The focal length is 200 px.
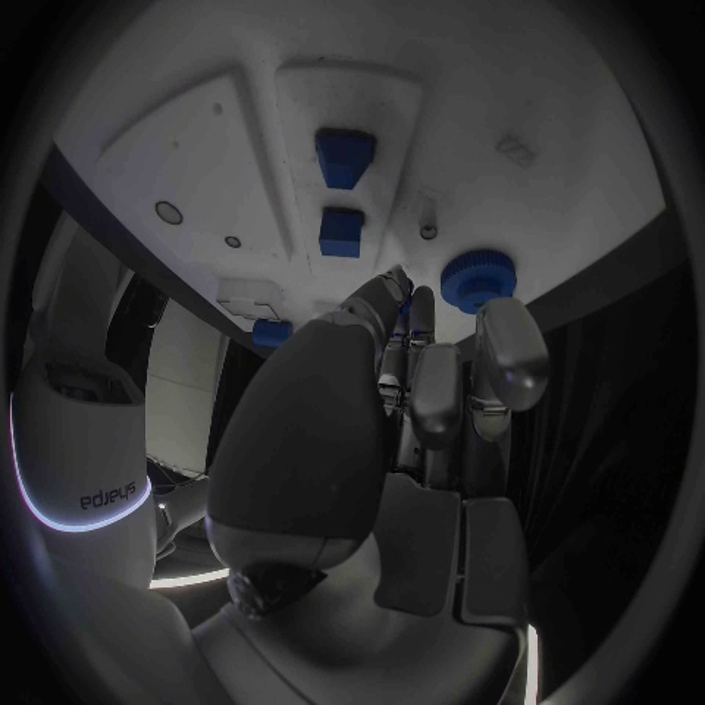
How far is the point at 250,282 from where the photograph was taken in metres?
0.189

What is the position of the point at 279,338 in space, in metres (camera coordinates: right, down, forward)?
(-0.111, -0.018, 0.284)

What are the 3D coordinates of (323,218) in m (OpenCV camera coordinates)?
(-0.017, -0.058, 0.097)

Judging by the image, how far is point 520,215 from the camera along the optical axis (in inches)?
3.22

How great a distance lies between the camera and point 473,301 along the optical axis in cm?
13.3

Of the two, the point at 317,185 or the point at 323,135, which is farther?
the point at 317,185

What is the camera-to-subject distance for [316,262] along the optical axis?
0.141 meters

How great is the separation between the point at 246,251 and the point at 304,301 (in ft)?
0.312

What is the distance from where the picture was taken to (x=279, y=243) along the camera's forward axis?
0.126 meters

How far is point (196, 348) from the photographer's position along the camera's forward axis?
1.303 metres

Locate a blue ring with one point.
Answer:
(481, 273)

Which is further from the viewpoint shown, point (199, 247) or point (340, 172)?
point (199, 247)

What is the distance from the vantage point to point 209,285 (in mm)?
202

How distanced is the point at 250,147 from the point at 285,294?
15.4 cm

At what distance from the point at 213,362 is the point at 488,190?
1792 mm

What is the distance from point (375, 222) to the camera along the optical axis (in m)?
0.104

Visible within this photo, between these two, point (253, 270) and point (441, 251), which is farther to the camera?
point (253, 270)

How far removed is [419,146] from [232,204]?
0.338 ft
